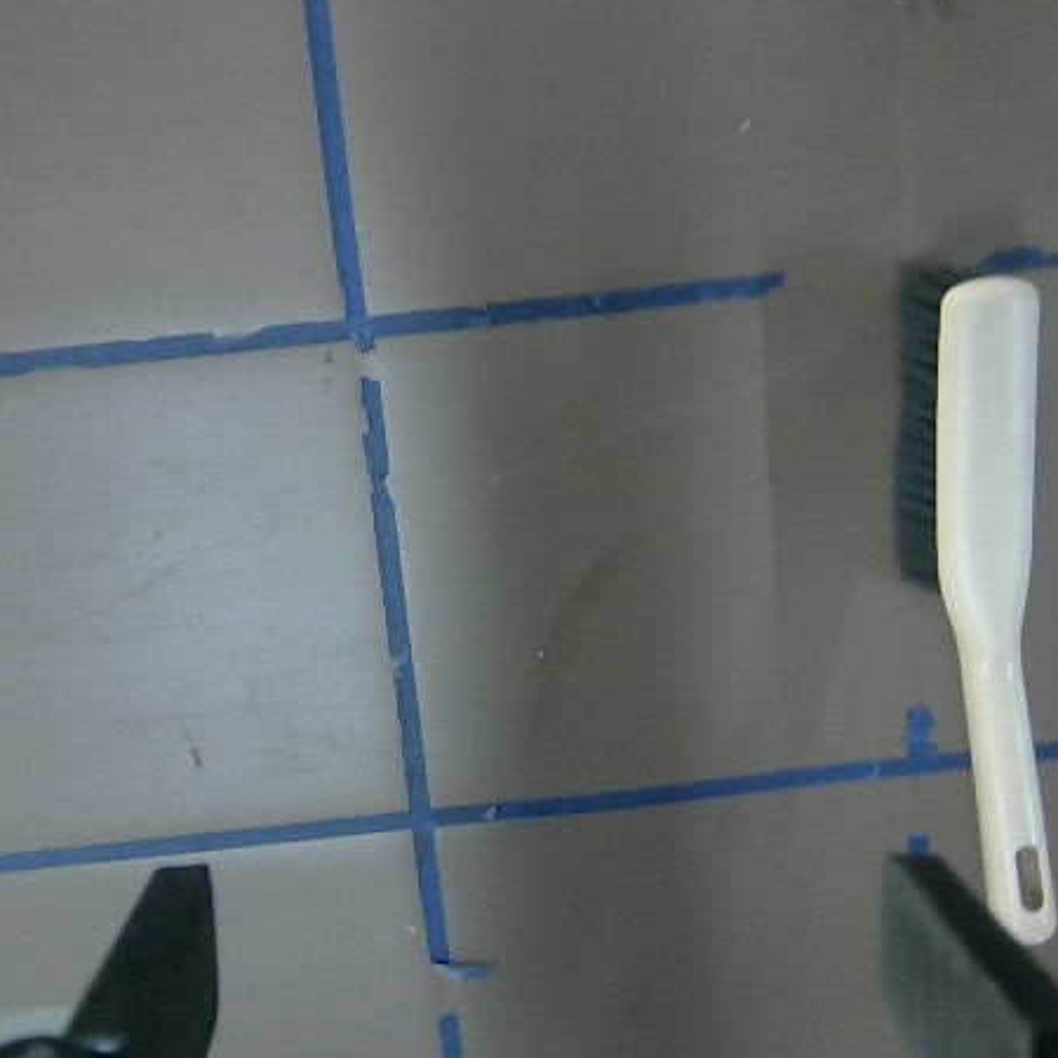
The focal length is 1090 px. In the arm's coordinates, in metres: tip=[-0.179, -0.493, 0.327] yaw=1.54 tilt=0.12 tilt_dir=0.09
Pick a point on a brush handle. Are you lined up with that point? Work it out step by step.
Brush handle: at (990, 316)
Where the gripper would land: (471, 456)
Error right in the image ≈ 0.204 m
Error up in the image ≈ 0.063 m
Image right, in the arm's axes = (cos(yaw), sin(yaw)) = (cos(1.54), sin(1.54)) = (0.031, 1.000)
Image up, in the arm's axes = (-sin(yaw), cos(yaw)) = (-1.000, 0.031)
Move = error right · image right + error up · image up = 0.204 · (0.031, 1.000) + 0.063 · (-1.000, 0.031) = (-0.057, 0.206) m
Target = tip + move = (-0.179, -0.493) + (-0.057, 0.206) = (-0.236, -0.287) m
Length of the move = √((-0.057)² + 0.206²) = 0.214 m
Lined up (within 0.02 m)? 0.214 ≥ 0.02, so no
